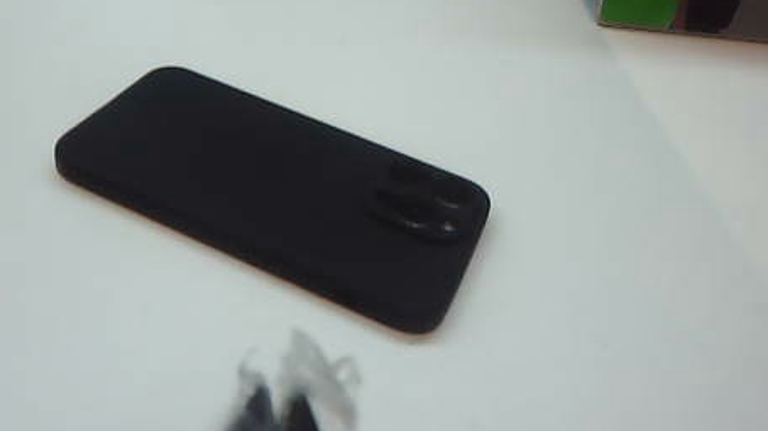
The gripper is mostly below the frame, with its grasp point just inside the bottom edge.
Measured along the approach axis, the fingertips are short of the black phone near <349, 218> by 16.8 cm.
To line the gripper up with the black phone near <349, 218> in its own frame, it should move 0.7 cm to the right and 9.4 cm down.
